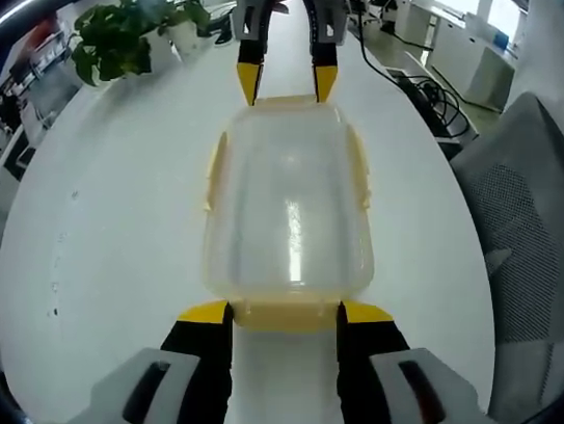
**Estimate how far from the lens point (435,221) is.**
0.205 meters.

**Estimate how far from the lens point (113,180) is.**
0.270 meters.

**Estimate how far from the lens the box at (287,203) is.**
0.202 meters.

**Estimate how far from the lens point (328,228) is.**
0.193 meters.

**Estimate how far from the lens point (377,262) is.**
0.193 meters.

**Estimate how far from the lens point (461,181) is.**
0.228 meters.

